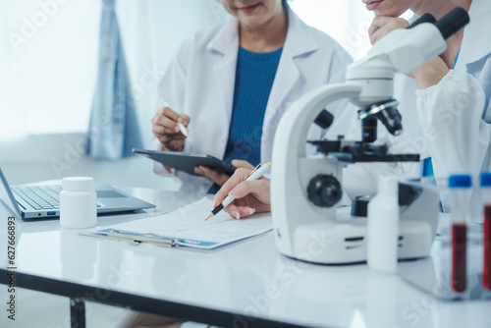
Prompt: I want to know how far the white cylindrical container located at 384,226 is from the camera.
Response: I'd say 84.5 cm.

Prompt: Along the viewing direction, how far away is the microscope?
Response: Looks like 90.9 cm.

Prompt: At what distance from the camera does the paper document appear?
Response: Its depth is about 106.9 cm.

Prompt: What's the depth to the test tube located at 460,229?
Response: Close to 76.4 cm.

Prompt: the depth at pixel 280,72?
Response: Roughly 173.4 cm from the viewpoint.

